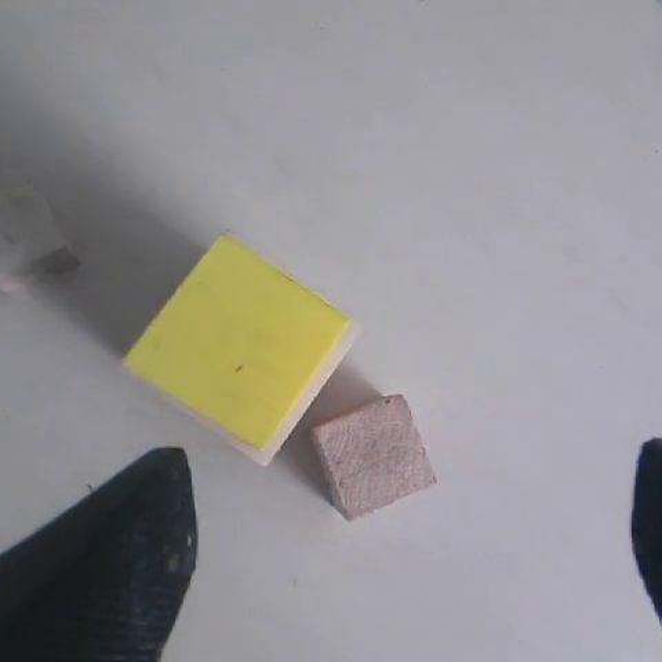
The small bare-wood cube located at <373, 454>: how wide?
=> Roughly 5.1 centimetres.
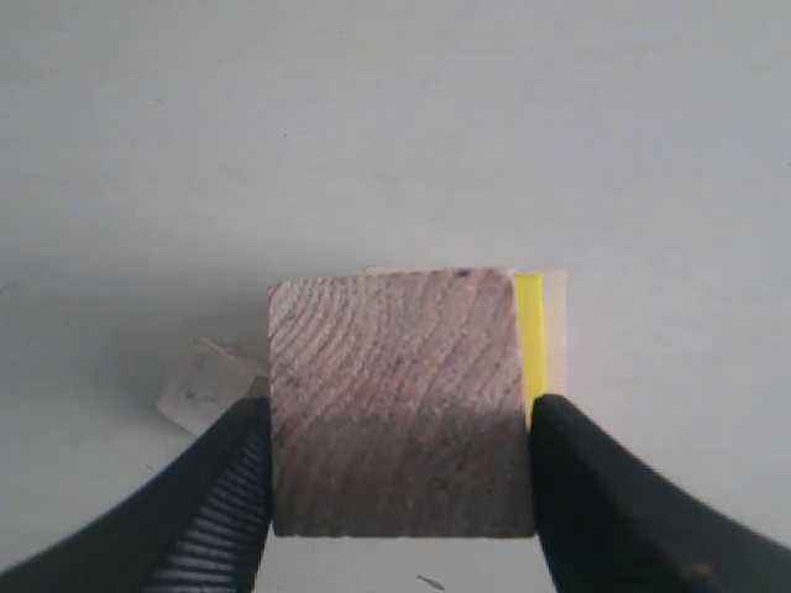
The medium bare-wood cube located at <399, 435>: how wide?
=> Roughly 4.6 centimetres.
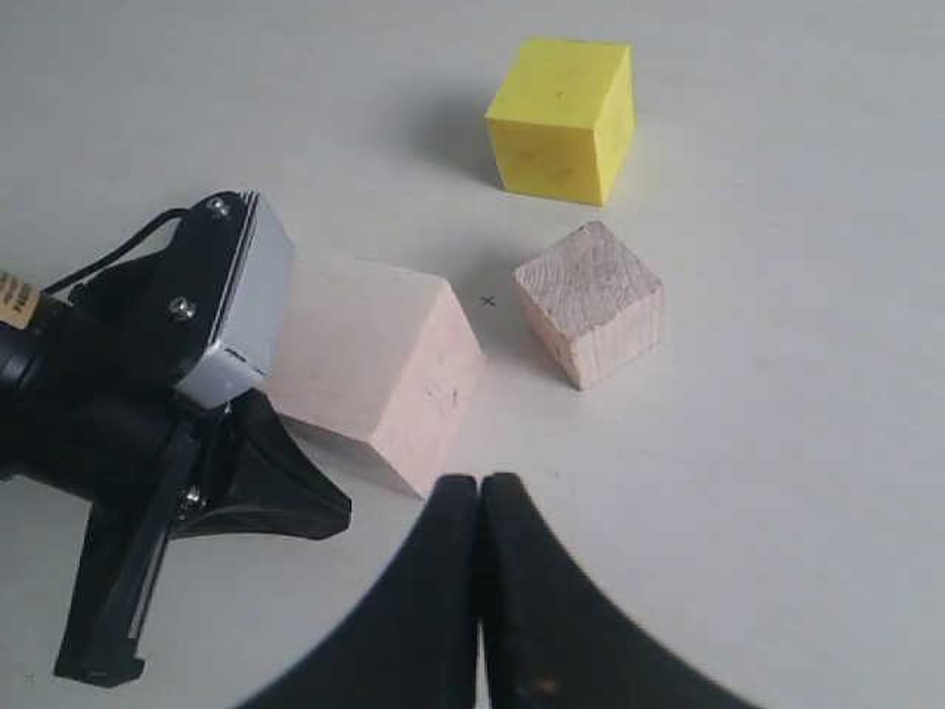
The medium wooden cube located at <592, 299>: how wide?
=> Roughly 5.9 centimetres.
